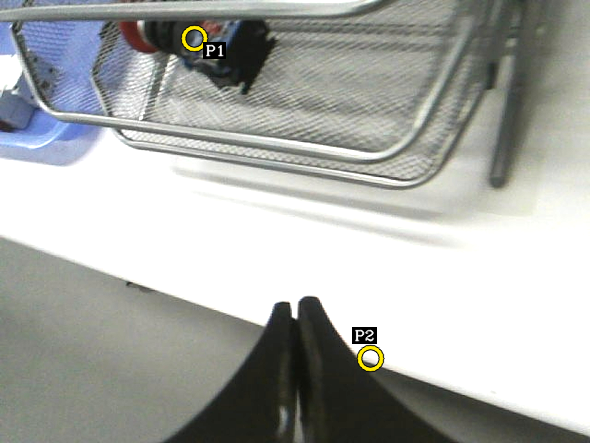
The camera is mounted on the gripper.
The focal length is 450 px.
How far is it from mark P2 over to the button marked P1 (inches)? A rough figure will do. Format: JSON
{"result_in": 8}
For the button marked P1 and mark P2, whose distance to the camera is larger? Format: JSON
{"result": "mark P2"}
